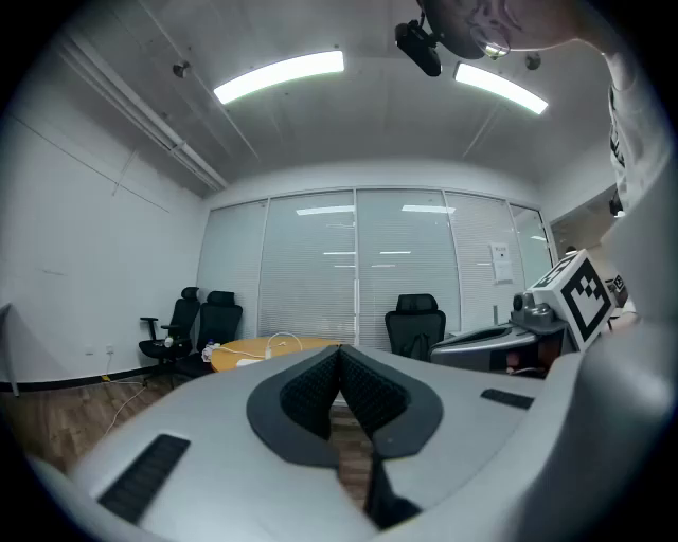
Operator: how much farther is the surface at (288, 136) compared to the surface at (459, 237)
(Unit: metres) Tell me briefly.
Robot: About 0.53 m.
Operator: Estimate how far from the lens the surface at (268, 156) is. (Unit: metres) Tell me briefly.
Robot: Maybe 2.01 m.
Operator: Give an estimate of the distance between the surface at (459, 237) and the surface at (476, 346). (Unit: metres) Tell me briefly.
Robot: About 1.87 m.
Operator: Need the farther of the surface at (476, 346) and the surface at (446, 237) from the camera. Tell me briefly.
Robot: the surface at (446, 237)
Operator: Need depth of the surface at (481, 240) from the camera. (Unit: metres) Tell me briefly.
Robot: The surface at (481, 240) sits about 1.45 m away.
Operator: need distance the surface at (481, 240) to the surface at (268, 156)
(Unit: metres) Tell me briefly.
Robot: Close to 3.08 m.
